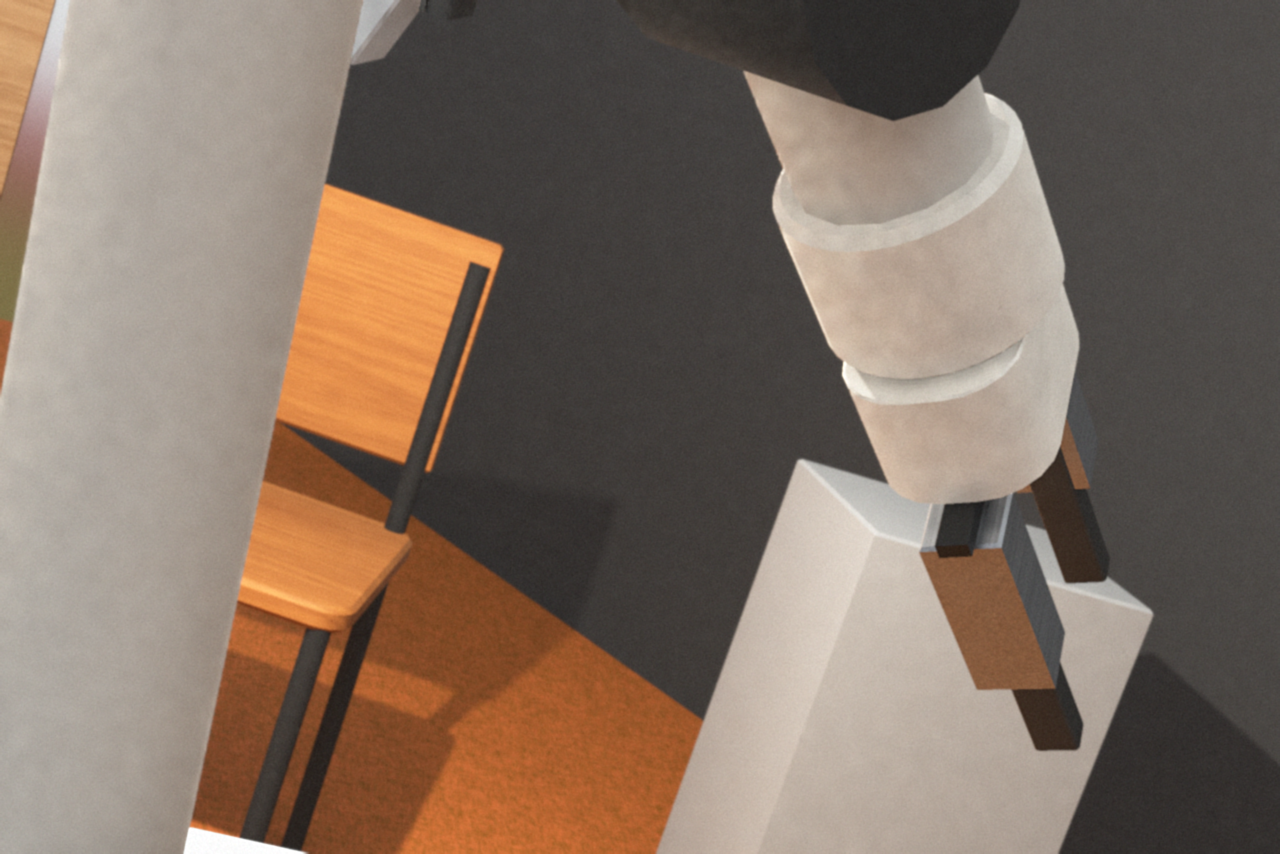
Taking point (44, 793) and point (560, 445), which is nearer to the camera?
point (44, 793)

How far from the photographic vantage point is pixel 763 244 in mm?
3825

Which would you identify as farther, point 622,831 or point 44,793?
point 622,831

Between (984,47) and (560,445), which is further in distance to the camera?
(560,445)

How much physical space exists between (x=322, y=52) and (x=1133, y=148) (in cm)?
299.9

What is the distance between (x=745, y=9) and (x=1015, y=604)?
202 mm

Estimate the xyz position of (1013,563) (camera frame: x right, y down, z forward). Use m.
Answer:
(0.107, 0.039, 0.581)

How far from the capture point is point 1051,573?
239.8cm

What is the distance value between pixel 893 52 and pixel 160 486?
20.1 centimetres

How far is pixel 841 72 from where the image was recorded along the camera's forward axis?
0.477 meters

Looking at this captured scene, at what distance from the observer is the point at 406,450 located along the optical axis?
8.463ft

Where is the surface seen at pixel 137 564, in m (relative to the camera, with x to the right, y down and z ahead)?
(-0.103, 0.028, 0.417)

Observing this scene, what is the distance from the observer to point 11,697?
0.424 metres

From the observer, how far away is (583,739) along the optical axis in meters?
3.474

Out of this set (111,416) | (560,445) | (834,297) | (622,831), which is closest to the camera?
(111,416)

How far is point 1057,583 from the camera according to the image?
2352mm

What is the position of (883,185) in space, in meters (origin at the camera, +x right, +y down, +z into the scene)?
(0.063, -0.062, 0.524)

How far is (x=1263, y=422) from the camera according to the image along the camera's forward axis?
3030 mm

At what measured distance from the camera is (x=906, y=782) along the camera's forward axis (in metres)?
2.374

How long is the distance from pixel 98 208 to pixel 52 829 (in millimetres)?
133

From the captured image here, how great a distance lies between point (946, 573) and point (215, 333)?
0.842 ft

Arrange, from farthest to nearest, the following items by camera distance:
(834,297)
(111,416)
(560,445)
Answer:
(560,445)
(834,297)
(111,416)

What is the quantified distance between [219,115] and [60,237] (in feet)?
0.139
